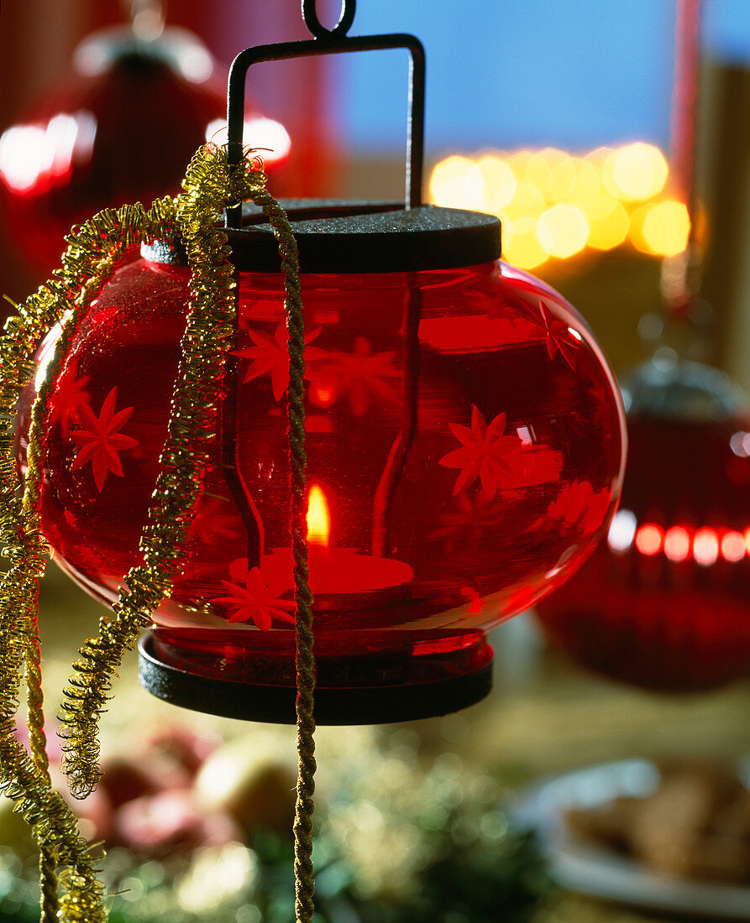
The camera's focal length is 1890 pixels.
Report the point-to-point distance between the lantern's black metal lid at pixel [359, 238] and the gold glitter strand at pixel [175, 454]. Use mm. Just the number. 62
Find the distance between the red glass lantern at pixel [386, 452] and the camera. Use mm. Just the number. 394
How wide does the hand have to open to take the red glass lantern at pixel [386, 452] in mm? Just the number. 119
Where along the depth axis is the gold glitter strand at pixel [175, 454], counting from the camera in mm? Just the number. 385
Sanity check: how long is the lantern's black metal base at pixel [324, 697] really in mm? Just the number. 77
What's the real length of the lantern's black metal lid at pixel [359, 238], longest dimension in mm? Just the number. 78
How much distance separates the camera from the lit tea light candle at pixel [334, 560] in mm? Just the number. 397
